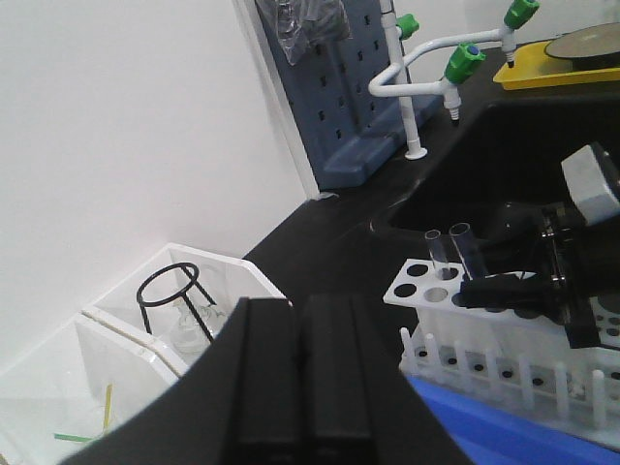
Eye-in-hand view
Question: Which is nearest the camera out of pixel (549, 402) and pixel (342, 249)?
[a] pixel (342, 249) [b] pixel (549, 402)
Answer: b

Question: distance from pixel (549, 402) to pixel (203, 408)?
[a] 45.4 centimeters [b] 77.6 centimeters
Answer: a

Question: Distance of pixel (29, 212) from the lens?
[a] 58.6 centimeters [b] 256.7 centimeters [c] 28.0 centimeters [d] 122.7 centimeters
Answer: a

Question: I'm trying to tell which is farther from the camera, pixel (40, 303) or pixel (203, 408).
[a] pixel (40, 303) [b] pixel (203, 408)
Answer: a

